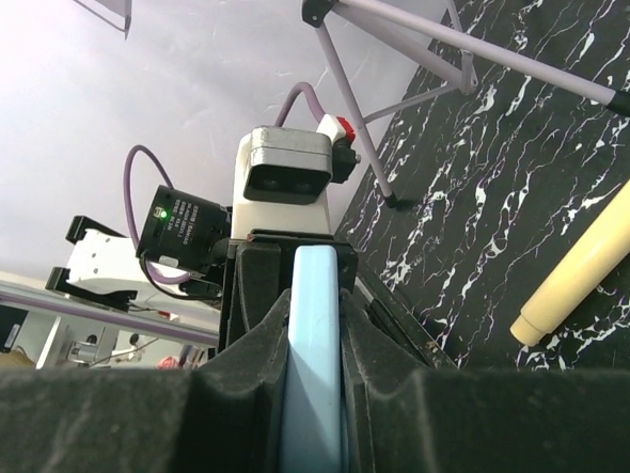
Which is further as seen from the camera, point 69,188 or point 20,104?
point 69,188

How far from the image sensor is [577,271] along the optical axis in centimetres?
33.4

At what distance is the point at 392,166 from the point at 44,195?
0.606 metres

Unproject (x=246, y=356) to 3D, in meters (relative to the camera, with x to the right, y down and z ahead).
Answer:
(-0.014, 0.025, 0.087)

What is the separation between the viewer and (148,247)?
28.5 centimetres

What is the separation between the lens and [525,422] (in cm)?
3.1

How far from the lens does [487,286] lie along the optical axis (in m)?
0.450

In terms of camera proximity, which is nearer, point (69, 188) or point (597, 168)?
point (597, 168)

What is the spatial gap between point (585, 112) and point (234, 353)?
457mm

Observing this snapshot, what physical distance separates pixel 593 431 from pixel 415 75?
2.610 feet

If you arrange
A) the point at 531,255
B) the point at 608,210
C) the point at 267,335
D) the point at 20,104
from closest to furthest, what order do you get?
the point at 267,335 < the point at 608,210 < the point at 531,255 < the point at 20,104

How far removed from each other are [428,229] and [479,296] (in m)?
0.143

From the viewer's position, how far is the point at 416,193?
62.8 cm

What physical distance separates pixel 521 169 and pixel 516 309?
159mm

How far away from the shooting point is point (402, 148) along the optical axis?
2.328 feet

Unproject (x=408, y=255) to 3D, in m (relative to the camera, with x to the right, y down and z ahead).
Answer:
(0.134, 0.028, 0.597)

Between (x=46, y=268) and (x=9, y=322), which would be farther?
(x=9, y=322)

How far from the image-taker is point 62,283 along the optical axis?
46.4cm

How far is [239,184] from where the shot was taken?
0.759 feet

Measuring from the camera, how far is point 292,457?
0.074 metres

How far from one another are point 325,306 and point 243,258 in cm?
12.1

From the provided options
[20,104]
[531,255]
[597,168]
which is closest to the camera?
[597,168]

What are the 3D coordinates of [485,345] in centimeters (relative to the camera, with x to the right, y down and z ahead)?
(17.6, 11.3, 42.8)
